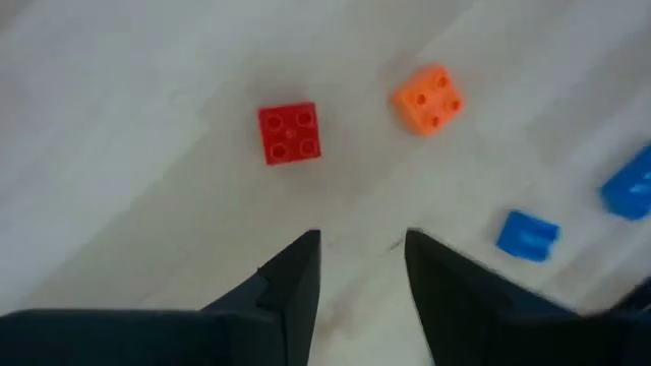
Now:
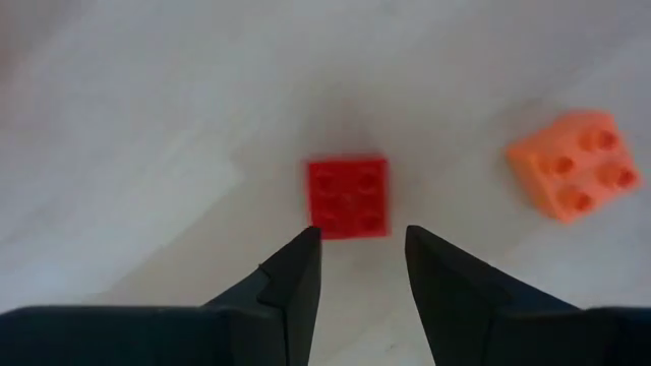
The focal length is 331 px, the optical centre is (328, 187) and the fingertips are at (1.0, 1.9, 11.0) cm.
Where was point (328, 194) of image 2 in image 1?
[276, 130]
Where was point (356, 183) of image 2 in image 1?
[296, 120]
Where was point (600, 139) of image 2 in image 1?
[439, 82]
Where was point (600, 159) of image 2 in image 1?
[440, 94]
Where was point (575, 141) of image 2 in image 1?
[426, 84]
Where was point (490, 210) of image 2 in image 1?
[383, 134]
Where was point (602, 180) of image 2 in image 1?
[443, 107]
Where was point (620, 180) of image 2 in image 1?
[452, 106]
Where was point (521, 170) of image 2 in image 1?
[397, 105]
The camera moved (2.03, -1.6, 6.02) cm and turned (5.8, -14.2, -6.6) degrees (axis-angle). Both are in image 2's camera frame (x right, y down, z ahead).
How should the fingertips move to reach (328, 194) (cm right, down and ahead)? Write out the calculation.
In image 1: (276, 130)
Lens distortion: small
With the camera's turn undone = (276, 130) rotated by (-5.8, 14.2, 6.6) degrees = (363, 164)
Parallax in x = 363 - 328 = 35 px
Pixels from centre = 363 - 328 = 35 px
Depth = (focal length × move right - pixels from centre × move ahead) / parallax = (331 × 2.03 - 35 × 6.02) / 35 = (671.93 - 210.7) / 35 = 461.23 / 35 = 13.2 cm
Right of the camera = (x - centre x) × depth / focal length = (328 - 328) × 13.2 / 331 = 0.0 cm
Down from the camera = (y - centre y) × depth / focal length = (194 - 187) × 13.2 / 331 = 0.3 cm
From the fingertips = (right, down, depth) - fingertips = (0.0, 0.3, 13.2) - (1.0, 1.9, 11.0) = (-1.0, -1.6, 2.2) cm
Would closing now pinch that exact spot? no
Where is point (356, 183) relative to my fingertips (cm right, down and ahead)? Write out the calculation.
In image 1: (296, 120)
Lens distortion: small
With the camera's turn undone = (296, 120) rotated by (-5.8, 14.2, 6.6) degrees = (384, 155)
Parallax in x = 384 - 356 = 28 px
Pixels from centre = 384 - 328 = 56 px
Depth = (focal length × move right - pixels from centre × move ahead) / parallax = (331 × 2.03 - 56 × 6.02) / 28 = (671.93 - 337.12) / 28 = 334.81 / 28 = 12.0 cm
Right of the camera = (x - centre x) × depth / focal length = (356 - 328) × 12.0 / 331 = 1.0 cm
Down from the camera = (y - centre y) × depth / focal length = (183 - 187) × 12.0 / 331 = -0.1 cm
From the fingertips = (right, down, depth) - fingertips = (1.0, -0.1, 12.0) - (1.0, 1.9, 11.0) = (0.0, -2.0, 1.0) cm
Would closing now pinch that exact spot? no
